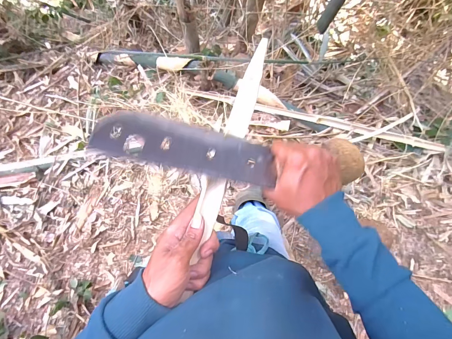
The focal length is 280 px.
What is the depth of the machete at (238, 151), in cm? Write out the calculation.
Opposite edges: (91, 134), (364, 171)
True size ~ 34.5 cm
Size in pixels = sqrt((364 - 91)**2 + (171 - 134)**2) = 275 px
Depth = focal length * true size / size in pixels = 280 * 34.5 / 275 = 35.1 cm
